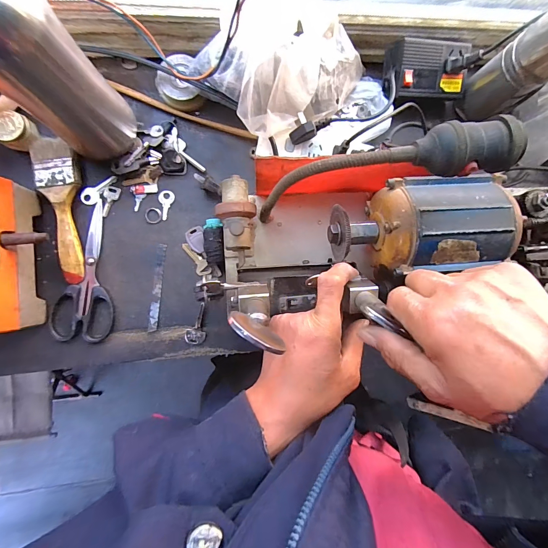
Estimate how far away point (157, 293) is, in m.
0.406
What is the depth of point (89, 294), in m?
0.381
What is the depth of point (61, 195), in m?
0.381
